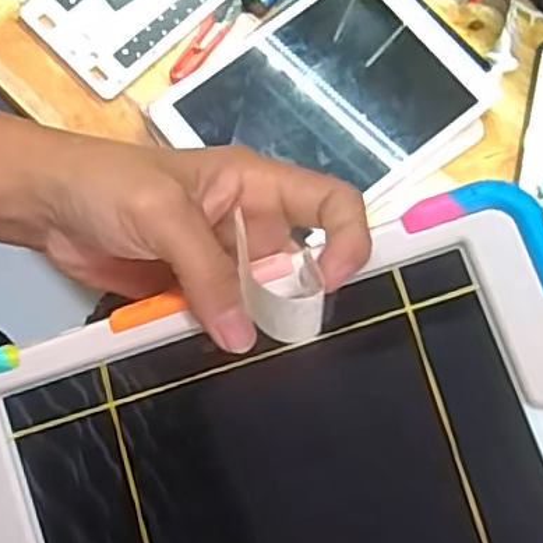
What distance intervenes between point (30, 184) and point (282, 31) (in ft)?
1.299

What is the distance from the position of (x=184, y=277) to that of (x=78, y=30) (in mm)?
451

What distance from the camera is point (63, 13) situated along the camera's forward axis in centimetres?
66.1

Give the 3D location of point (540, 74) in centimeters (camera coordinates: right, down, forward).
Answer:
(22.9, -17.1, 69.0)

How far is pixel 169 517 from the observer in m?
0.509

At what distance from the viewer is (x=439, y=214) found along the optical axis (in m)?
0.294

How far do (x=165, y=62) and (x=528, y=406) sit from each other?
47.3cm

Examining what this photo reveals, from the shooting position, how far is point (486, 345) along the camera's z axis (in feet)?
2.015

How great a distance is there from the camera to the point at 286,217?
1.008 ft

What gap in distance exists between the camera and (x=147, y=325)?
0.316 meters

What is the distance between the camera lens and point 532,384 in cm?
29.6

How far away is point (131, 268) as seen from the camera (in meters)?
0.328

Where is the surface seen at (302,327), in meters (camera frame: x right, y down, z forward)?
(0.010, 0.019, 0.278)

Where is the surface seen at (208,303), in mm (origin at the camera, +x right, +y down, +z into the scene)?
(-24, 12, 294)

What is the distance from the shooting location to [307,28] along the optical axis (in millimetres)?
661
